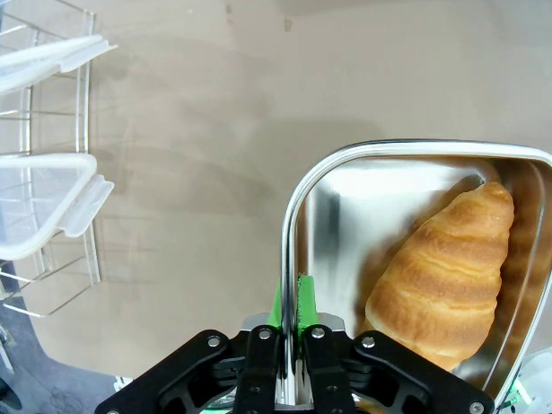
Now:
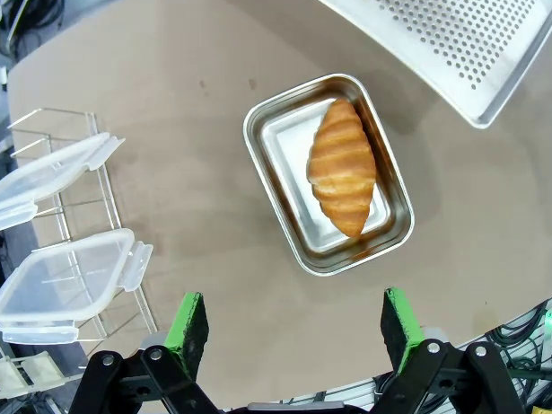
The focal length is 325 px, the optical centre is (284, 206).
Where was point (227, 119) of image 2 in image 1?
[246, 58]
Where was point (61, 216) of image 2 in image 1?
[26, 124]
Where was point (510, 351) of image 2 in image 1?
hidden
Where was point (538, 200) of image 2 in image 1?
hidden
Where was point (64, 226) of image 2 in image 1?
[26, 136]
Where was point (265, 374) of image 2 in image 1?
hidden
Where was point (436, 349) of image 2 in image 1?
on the gripper
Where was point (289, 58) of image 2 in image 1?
[340, 12]
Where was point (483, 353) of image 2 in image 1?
on the gripper
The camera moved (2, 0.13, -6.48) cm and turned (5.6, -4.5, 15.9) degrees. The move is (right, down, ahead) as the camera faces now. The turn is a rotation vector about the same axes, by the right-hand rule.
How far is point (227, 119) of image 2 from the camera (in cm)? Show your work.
Same point in image 1: (246, 58)
Lens distortion: too large to triangulate
Depth ≈ 35.8 cm
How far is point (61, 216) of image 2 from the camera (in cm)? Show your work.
Same point in image 1: (26, 124)
Lens distortion: too large to triangulate
Depth ≈ 37.7 cm
